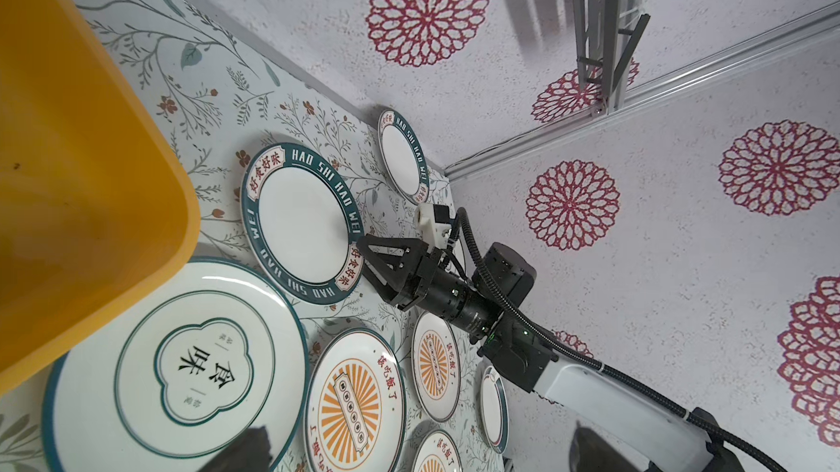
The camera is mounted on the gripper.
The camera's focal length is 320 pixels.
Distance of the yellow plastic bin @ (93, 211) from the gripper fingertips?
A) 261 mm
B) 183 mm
A

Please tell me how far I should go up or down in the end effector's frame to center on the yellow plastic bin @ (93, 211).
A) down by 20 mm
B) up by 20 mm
B

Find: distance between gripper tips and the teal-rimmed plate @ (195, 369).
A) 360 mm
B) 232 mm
B

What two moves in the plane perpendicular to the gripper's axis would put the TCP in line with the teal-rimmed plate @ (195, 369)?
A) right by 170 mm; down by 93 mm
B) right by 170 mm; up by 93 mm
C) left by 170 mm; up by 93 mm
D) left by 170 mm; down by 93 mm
D

